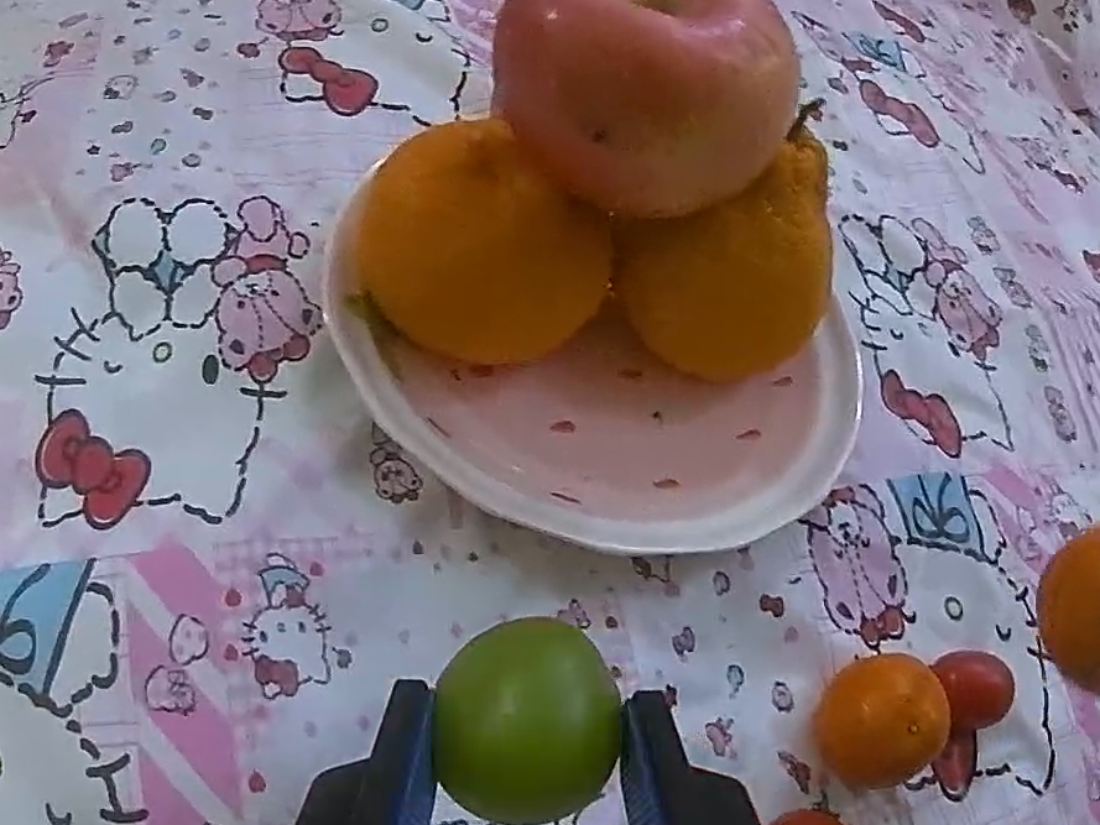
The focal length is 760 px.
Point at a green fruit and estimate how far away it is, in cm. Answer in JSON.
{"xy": [524, 719], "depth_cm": 10.8}
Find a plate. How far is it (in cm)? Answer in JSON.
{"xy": [769, 464], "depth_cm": 25.7}
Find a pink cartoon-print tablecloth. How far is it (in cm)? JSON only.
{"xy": [225, 515], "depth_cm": 20.8}
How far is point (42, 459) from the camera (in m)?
0.203
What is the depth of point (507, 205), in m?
0.207
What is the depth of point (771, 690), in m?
0.235
